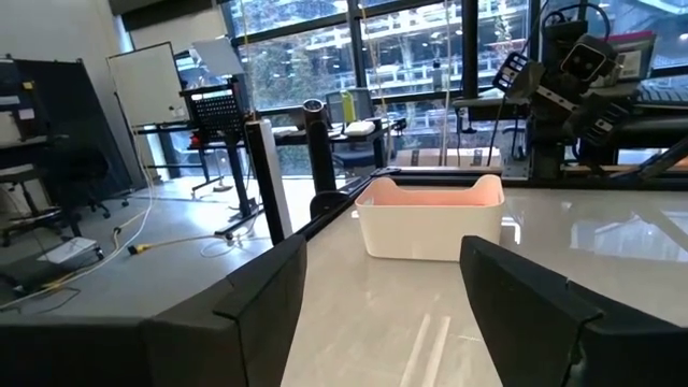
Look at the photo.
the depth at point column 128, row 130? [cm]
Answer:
around 345.3 cm
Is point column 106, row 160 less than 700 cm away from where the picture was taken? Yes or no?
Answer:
yes
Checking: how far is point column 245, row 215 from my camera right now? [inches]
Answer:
around 103.8 in
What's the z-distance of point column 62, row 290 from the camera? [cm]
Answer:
around 204.7 cm
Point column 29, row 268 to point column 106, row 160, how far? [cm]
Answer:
around 125.6 cm
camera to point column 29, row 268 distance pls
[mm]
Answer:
around 2312 mm
